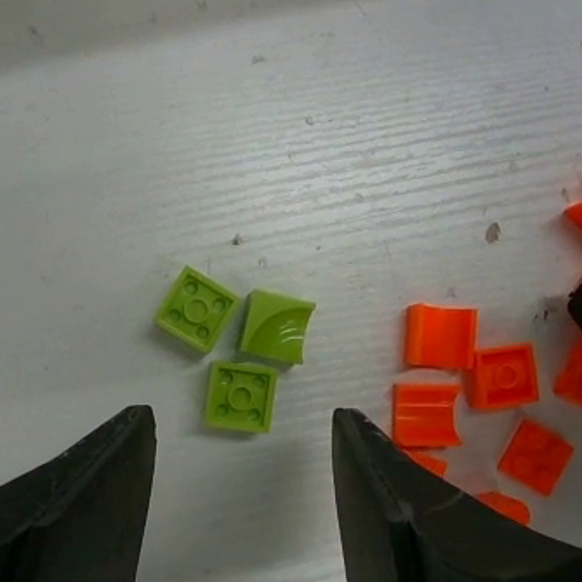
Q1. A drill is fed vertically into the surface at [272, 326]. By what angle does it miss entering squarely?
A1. 17°

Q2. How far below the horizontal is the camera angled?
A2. 80°

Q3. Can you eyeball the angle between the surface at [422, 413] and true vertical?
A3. 85°

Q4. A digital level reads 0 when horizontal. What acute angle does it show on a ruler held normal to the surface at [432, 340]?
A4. 86°

